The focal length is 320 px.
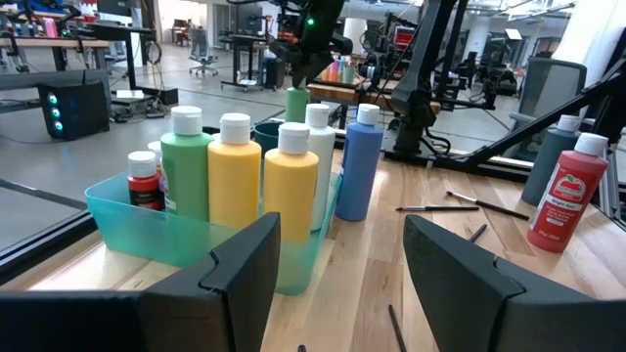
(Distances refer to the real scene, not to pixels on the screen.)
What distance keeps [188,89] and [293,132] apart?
423.6 centimetres

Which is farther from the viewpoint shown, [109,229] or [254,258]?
[109,229]

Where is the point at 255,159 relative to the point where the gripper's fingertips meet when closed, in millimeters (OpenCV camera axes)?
(-66, -37, 188)

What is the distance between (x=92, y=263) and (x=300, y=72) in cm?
39.8

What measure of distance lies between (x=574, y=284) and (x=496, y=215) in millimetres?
171

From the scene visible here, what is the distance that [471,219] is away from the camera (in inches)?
20.74

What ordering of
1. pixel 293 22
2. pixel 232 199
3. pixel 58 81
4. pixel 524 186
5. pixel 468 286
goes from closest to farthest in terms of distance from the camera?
pixel 468 286
pixel 232 199
pixel 293 22
pixel 524 186
pixel 58 81

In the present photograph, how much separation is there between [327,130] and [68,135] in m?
3.328

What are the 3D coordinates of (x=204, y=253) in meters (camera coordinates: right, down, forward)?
(-0.117, 0.079, 0.333)

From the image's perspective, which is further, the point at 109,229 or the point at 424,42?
the point at 424,42

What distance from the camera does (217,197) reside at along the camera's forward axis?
0.998 feet

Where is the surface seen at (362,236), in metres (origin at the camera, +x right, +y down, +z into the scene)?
(0.066, 0.081, 0.448)

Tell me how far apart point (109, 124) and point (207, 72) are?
7.026ft

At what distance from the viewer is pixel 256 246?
7.9cm

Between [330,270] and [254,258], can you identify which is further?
[330,270]

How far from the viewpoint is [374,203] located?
1.781 feet

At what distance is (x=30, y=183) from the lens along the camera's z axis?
207.8cm

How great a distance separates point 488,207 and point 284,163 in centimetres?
45.7

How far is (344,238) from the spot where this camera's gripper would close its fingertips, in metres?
0.336

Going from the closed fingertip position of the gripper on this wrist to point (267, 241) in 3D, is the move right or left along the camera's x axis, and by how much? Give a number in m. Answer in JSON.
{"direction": "left", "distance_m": 0.023}

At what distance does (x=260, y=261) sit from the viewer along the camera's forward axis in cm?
7.9

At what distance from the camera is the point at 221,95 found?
3.905 metres

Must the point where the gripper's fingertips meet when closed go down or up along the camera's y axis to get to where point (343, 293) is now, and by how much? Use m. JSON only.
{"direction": "down", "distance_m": 0.104}

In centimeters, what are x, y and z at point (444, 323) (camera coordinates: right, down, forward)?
(3.3, 3.7, 8.0)

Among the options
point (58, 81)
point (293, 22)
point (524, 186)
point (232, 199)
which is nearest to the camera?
point (232, 199)

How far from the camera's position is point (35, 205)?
1863 mm

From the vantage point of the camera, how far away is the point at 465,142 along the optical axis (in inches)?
107.04
